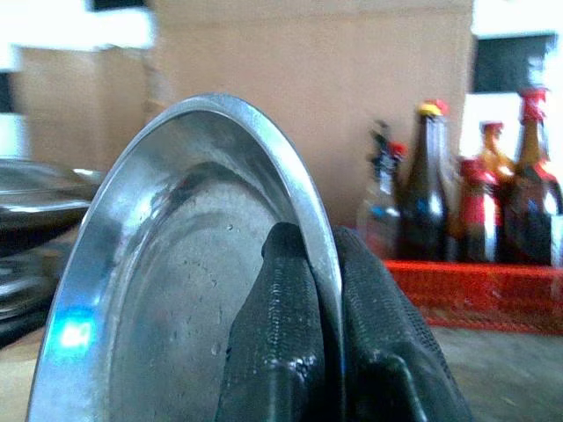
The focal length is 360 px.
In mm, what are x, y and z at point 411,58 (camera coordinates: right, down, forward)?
(210, -241, 574)

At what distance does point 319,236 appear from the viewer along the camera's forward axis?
74 millimetres

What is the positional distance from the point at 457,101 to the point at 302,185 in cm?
59.5

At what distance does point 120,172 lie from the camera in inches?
6.66

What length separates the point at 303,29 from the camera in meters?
0.594

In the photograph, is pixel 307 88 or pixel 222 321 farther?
pixel 307 88

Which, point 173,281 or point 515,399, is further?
point 515,399

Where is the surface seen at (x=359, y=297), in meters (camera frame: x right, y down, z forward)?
(0.014, 0.017, 0.065)

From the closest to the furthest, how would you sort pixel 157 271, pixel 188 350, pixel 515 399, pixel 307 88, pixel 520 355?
pixel 188 350 → pixel 157 271 → pixel 515 399 → pixel 520 355 → pixel 307 88

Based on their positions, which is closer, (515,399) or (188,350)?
(188,350)

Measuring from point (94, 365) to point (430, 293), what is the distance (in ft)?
1.156

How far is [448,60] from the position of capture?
0.569 meters

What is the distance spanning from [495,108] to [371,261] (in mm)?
631

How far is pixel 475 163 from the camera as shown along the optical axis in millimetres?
459

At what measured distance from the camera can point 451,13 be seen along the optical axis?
0.558m

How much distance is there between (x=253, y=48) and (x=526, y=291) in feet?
1.754

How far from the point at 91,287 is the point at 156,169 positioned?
7.5cm

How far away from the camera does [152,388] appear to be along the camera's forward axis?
0.160 meters

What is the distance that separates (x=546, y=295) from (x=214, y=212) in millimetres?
409

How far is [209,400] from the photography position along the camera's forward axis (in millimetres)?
133

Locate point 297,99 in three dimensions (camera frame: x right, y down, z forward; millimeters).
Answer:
(28, -185, 611)

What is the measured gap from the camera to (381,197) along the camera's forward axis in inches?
17.36

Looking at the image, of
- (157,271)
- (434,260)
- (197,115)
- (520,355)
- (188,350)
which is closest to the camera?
(197,115)
